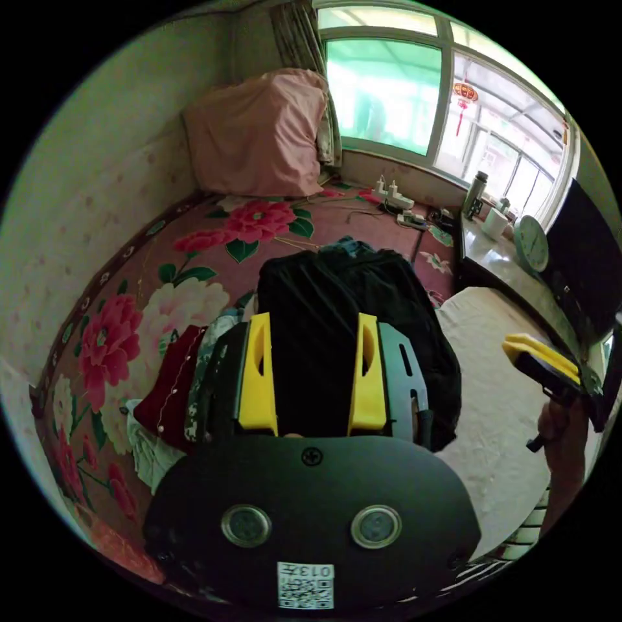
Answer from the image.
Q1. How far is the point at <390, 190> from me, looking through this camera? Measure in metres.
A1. about 0.998m

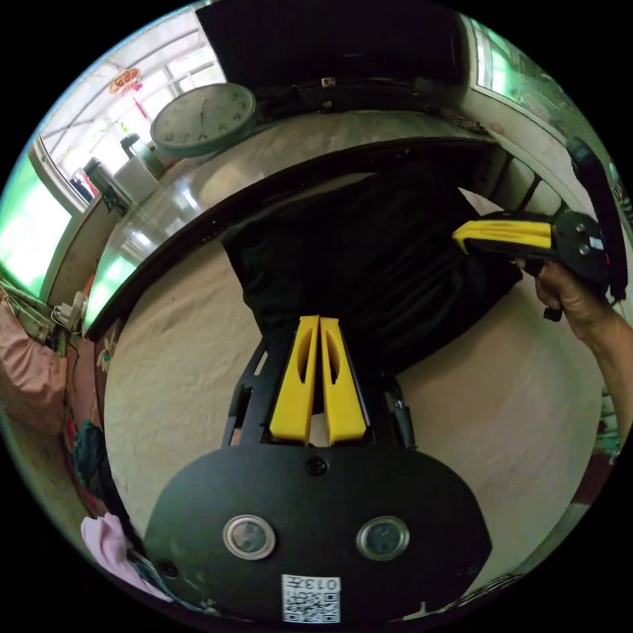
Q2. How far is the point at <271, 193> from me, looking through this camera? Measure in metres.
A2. about 0.453m

